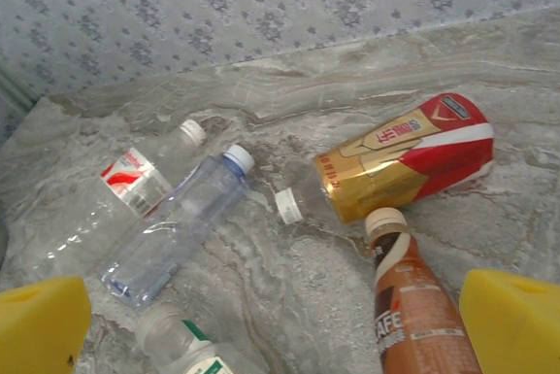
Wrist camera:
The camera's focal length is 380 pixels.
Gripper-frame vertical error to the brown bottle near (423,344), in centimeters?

12.3 down

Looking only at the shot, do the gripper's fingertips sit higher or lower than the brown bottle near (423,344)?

higher

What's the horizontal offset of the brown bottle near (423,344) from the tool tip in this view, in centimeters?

8.7 to the right

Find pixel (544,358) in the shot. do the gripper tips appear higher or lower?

higher

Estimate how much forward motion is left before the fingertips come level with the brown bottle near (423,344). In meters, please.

0.078

